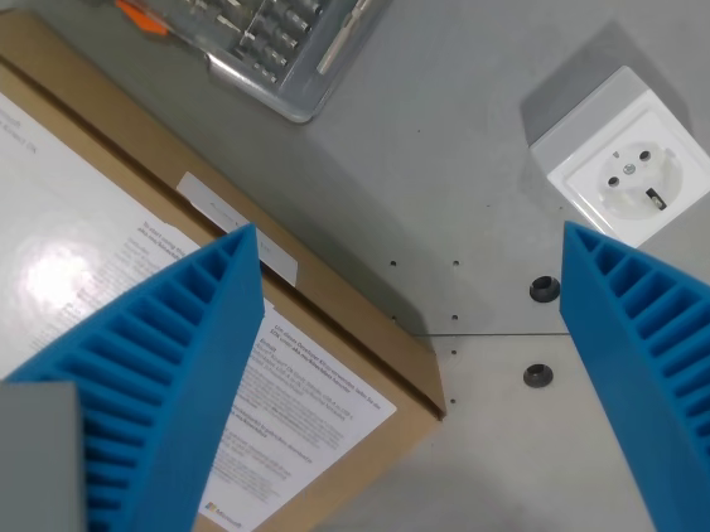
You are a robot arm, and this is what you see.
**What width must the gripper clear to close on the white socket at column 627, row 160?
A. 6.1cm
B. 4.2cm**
A

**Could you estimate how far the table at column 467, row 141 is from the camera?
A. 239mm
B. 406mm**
B

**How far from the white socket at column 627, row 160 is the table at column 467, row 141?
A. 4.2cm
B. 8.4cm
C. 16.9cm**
B

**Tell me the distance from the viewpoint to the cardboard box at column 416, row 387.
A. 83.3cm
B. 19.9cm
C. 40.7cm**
C

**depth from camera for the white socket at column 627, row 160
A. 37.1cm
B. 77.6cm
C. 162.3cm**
A

